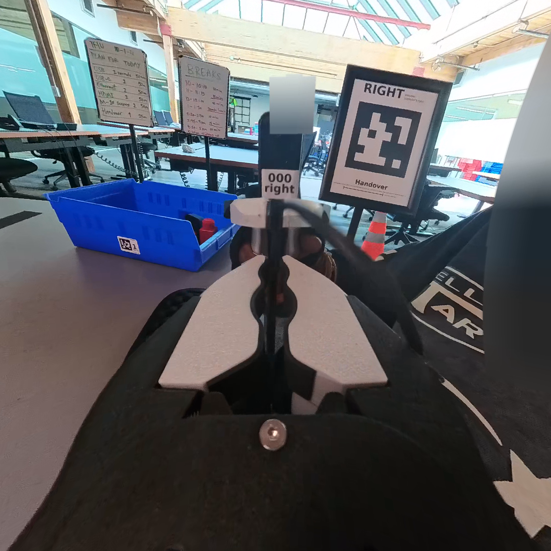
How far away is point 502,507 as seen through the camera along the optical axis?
4.3 cm

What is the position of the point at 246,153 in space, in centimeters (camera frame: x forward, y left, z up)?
(208.7, 25.8, 109.7)

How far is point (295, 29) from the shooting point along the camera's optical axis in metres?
4.893

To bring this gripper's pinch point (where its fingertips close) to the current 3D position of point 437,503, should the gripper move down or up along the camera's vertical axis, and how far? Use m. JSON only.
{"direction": "down", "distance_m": 0.050}

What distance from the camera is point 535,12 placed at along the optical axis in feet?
11.155

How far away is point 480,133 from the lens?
14.433 ft

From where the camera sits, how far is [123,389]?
0.203 ft

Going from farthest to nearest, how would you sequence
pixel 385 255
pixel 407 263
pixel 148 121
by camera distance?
pixel 148 121, pixel 385 255, pixel 407 263

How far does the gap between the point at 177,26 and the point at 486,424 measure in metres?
7.588

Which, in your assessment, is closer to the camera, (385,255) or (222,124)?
(385,255)

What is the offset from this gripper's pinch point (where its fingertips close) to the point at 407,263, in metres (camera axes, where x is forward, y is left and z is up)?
(0.195, -0.195, 0.008)

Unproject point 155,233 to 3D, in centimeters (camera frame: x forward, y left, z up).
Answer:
(39.6, 20.6, 7.2)

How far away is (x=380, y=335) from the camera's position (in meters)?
0.077

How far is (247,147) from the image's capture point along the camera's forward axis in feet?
8.678

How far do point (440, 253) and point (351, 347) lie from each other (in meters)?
0.299

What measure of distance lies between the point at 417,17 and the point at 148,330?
7586 millimetres

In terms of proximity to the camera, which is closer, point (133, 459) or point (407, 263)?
point (133, 459)

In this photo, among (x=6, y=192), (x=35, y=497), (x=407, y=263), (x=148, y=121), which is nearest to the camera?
(x=35, y=497)

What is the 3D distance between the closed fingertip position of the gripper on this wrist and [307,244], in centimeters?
5.4

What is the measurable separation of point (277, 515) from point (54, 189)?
425.2 cm

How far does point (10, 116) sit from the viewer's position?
1.849 meters

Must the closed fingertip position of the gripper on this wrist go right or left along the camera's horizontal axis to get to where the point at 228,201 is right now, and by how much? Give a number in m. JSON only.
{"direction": "left", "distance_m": 0.033}

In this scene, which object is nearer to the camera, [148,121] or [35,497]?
[35,497]

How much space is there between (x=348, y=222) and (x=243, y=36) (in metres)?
5.077

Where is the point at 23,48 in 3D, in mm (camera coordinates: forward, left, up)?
(3825, 4176, 3749)

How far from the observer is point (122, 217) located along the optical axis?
15.44 inches

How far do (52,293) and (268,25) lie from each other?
22.974 ft
